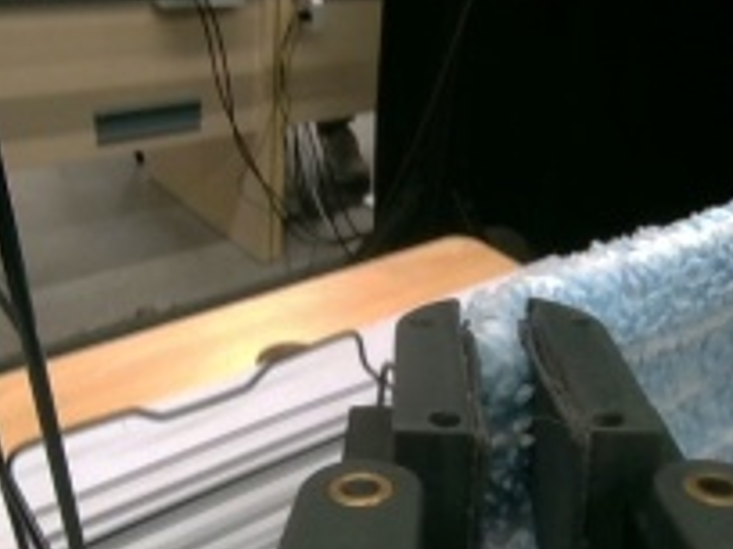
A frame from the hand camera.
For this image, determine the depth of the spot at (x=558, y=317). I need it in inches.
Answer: 3.9
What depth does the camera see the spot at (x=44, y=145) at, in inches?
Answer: 56.8
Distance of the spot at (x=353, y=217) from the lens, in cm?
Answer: 209.4
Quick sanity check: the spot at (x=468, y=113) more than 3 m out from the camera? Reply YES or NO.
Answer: NO
